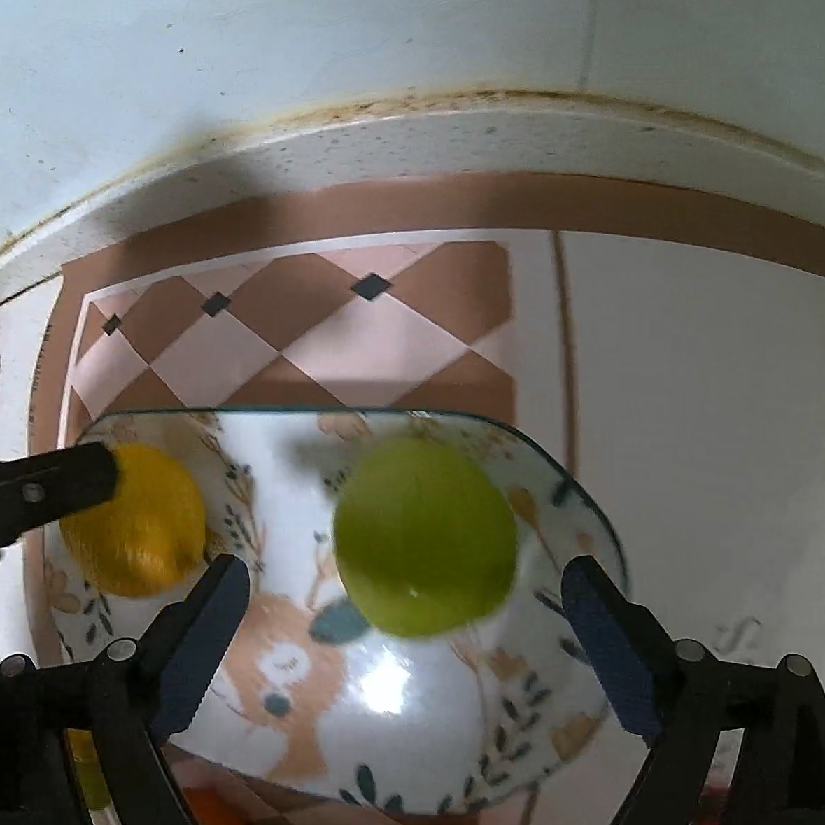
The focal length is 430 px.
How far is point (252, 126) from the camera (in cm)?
15.9
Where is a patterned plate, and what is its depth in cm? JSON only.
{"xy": [407, 737], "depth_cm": 14.8}
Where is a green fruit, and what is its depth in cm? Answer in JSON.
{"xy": [425, 534], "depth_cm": 11.3}
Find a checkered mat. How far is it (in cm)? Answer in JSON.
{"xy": [295, 317], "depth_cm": 19.1}
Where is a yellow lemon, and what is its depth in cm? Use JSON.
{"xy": [141, 527], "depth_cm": 12.5}
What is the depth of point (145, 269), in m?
0.215
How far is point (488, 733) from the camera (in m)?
0.141
